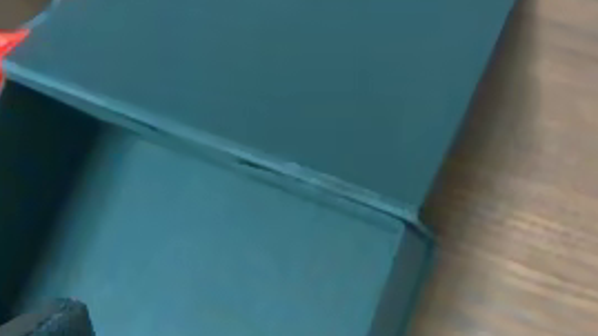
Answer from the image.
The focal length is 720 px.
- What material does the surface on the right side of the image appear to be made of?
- The surface appears to be made of wood.
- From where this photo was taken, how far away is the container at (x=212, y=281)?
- approximately 38.3 centimeters
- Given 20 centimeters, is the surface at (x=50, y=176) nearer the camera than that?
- no
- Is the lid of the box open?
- Yes, it is open.
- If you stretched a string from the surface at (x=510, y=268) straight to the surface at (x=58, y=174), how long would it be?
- approximately 23.3 centimeters
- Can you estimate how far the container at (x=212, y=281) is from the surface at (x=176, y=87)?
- approximately 10.7 centimeters
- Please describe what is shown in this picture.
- The picture shows a close, slightly blurred view of an open, dark teal box with its lid folded back, resting on a brown surface with a wood-like grain, with a bright red-orange item partly visible at the left edge.
